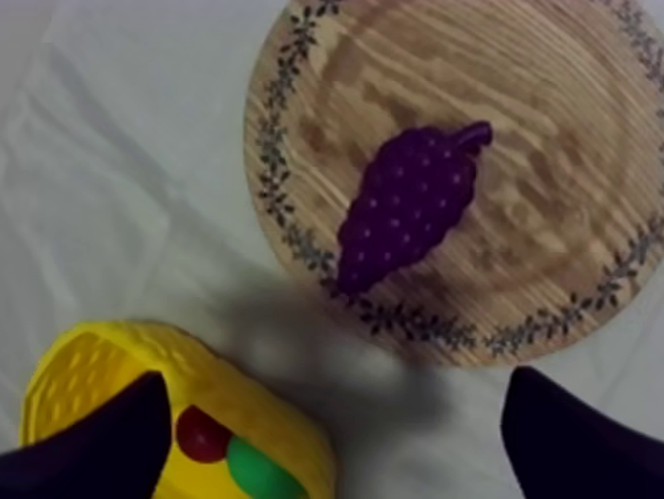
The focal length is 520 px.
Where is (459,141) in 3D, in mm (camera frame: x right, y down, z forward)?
(81, -69, 315)

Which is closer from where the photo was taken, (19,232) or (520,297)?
(520,297)

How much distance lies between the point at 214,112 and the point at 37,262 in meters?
0.238

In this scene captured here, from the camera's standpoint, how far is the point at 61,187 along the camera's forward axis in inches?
17.00

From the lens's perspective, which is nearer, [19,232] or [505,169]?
[505,169]

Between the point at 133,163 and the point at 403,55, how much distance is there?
0.239 m

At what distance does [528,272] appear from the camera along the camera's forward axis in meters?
0.343

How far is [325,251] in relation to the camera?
0.373 m

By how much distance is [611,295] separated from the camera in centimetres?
32.4

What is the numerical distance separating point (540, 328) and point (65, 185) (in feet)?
1.388

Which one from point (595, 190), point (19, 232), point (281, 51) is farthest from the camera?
point (19, 232)

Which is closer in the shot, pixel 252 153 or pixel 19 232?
pixel 252 153

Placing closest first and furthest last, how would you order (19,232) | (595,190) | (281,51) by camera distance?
(595,190)
(281,51)
(19,232)

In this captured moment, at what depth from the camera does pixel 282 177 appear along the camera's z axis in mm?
375

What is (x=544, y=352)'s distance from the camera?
34.1 centimetres

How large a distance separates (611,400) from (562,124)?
207 mm

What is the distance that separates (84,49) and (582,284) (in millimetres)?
469

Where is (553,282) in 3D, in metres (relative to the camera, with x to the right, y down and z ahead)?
(0.156, 0.023, 0.338)

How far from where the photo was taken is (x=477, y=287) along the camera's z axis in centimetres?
35.1

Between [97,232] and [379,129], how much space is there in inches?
10.35

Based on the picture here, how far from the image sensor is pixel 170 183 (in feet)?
1.328

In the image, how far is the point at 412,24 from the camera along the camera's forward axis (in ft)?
1.136

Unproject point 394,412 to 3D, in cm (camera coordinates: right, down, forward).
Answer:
(4.8, 12.5, 37.9)
